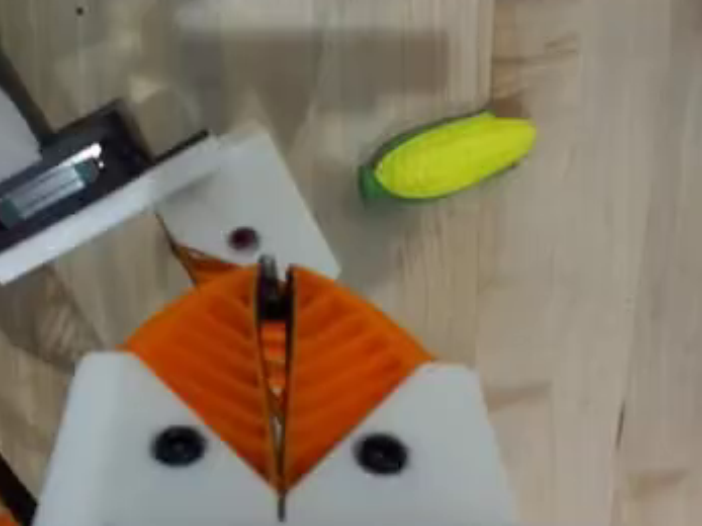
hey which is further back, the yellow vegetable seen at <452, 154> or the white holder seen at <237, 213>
the yellow vegetable
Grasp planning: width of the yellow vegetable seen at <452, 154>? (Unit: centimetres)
approximately 3.6 cm
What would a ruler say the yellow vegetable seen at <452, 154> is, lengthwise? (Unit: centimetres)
approximately 9.2 cm
